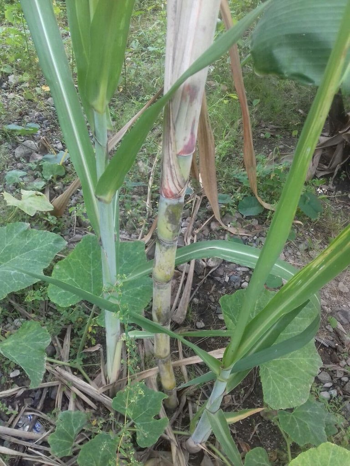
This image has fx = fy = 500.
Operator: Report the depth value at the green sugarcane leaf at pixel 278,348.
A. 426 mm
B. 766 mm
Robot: B
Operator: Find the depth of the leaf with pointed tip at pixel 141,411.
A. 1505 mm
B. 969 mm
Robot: B
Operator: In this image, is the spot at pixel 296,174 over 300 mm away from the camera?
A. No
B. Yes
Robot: B
